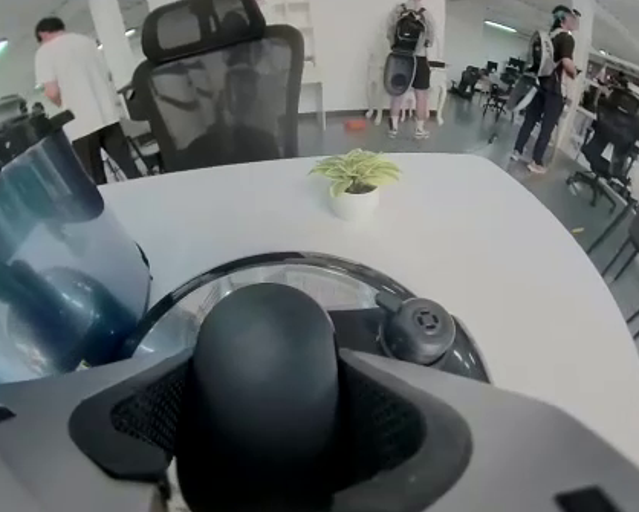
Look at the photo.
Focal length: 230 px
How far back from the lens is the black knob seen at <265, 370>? Roughly 7 centimetres
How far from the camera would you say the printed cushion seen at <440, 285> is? I can't find the printed cushion in this picture.
